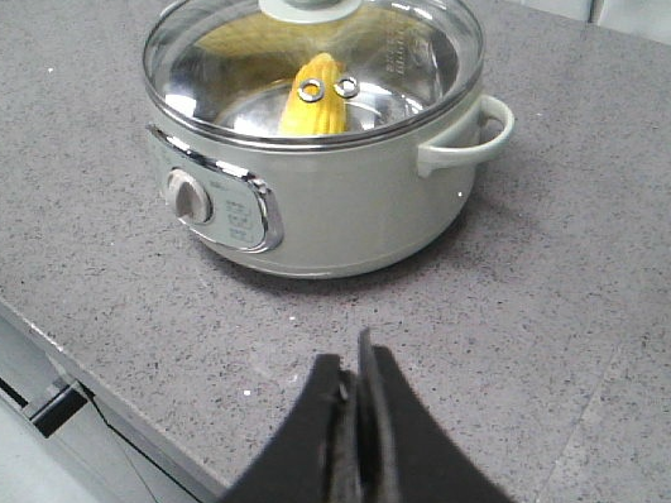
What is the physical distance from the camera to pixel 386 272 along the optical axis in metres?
0.465

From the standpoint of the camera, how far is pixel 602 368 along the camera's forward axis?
1.318 ft

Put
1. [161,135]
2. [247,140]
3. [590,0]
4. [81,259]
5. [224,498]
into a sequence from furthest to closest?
[590,0]
[81,259]
[161,135]
[247,140]
[224,498]

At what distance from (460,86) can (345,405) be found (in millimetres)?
327

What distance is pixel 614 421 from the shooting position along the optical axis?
14.86 inches

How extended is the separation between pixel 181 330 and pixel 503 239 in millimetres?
250

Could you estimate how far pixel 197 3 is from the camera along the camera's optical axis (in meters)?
0.479

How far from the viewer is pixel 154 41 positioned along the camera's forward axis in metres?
0.441

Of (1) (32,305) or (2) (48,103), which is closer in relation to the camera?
(1) (32,305)

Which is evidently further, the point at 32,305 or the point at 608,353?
the point at 32,305

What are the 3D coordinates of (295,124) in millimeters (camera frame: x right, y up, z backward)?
(-29, 90, -436)

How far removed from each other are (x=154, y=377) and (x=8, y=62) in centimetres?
47.9

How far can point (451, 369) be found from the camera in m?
0.406

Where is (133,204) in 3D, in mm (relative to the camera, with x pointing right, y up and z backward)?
(-171, 40, -530)

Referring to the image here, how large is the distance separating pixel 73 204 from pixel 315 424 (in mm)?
502

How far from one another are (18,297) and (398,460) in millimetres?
456

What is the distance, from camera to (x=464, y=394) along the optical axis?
394mm

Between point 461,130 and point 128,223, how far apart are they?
285mm

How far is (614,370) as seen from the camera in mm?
400

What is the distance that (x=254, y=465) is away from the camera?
0.257 feet

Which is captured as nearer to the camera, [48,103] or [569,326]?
[569,326]

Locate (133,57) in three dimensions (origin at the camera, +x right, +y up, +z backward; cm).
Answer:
(-22.6, 21.8, -69.7)

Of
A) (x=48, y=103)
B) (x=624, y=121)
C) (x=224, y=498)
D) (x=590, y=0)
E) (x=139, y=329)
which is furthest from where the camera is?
(x=590, y=0)
